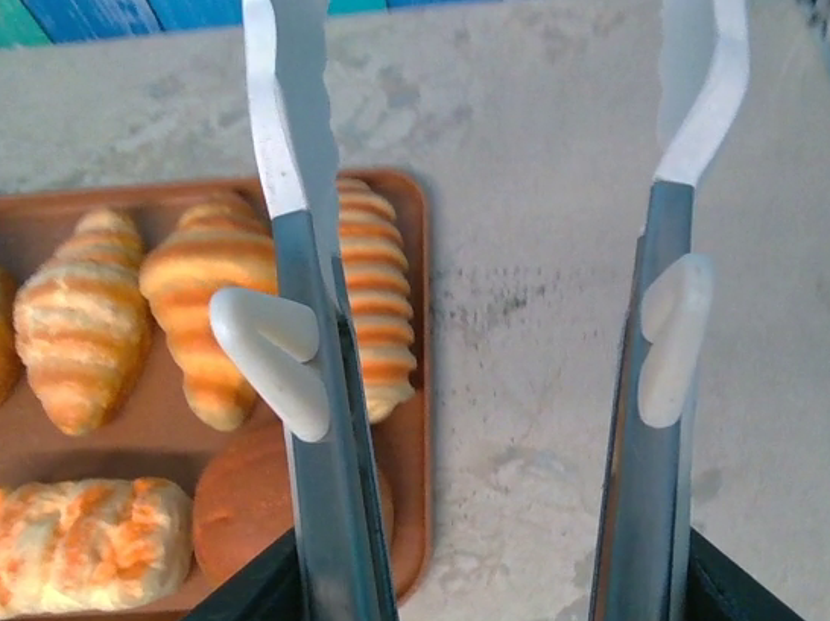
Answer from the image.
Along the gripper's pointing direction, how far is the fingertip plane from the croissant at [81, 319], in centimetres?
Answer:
roughly 21.1 cm
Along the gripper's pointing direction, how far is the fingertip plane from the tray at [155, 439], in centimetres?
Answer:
roughly 19.2 cm
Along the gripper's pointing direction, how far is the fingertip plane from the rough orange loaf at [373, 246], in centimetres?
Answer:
roughly 24.5 cm
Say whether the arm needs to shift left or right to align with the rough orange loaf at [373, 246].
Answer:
left
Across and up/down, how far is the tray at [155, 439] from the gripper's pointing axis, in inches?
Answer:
left: 7.2 in, down: 4.9 in
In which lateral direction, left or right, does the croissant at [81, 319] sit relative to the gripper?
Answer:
left
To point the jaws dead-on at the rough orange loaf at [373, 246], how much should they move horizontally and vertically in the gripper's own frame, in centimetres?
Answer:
left: 6.3 cm, down: 3.1 cm
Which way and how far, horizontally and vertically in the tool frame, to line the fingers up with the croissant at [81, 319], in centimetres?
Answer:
left: 21.5 cm, down: 6.0 cm
